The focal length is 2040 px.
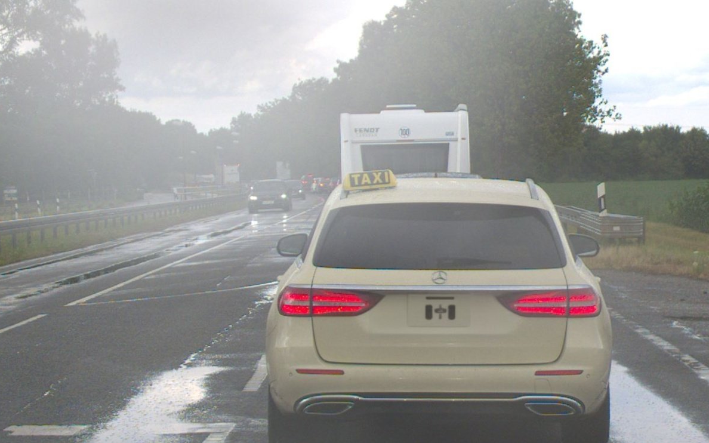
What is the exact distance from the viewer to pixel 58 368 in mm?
16408

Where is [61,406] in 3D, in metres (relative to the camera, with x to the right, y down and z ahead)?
(-1.95, 1.23, 13.69)

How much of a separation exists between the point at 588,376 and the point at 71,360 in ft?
25.7

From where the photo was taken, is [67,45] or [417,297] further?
[67,45]

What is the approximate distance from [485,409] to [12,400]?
5234 mm

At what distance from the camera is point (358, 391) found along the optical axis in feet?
33.0

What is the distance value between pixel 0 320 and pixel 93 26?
1592 inches

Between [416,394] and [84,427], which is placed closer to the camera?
[416,394]

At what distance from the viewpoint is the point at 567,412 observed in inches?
391

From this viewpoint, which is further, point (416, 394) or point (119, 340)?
point (119, 340)

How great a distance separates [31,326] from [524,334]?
12.0 metres

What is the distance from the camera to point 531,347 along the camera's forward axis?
10.0m

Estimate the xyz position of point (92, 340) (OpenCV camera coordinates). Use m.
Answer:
(-2.45, 1.11, 19.22)

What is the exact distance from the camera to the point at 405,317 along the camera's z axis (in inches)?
393

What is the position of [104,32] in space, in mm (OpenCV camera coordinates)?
(-7593, -5703, 62188)

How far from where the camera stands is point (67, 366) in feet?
54.3

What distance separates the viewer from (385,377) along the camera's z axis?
10.1m

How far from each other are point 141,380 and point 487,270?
6082mm

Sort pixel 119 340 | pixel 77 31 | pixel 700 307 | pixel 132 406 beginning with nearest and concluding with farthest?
pixel 132 406
pixel 119 340
pixel 700 307
pixel 77 31

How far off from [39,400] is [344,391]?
15.0ft

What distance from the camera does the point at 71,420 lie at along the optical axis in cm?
1306

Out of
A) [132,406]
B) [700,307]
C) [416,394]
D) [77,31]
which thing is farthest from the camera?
[77,31]

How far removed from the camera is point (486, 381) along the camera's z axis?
1002 centimetres
